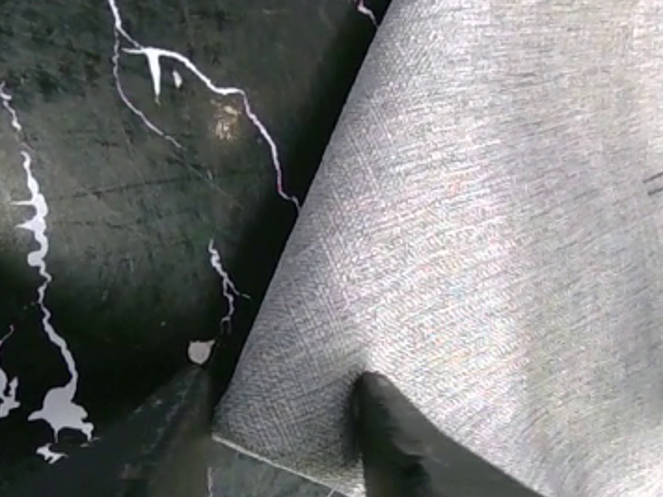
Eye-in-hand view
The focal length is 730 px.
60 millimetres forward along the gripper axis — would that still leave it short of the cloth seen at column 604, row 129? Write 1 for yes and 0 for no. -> 1
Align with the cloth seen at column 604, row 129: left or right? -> Right.
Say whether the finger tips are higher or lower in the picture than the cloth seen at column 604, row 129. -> Lower.
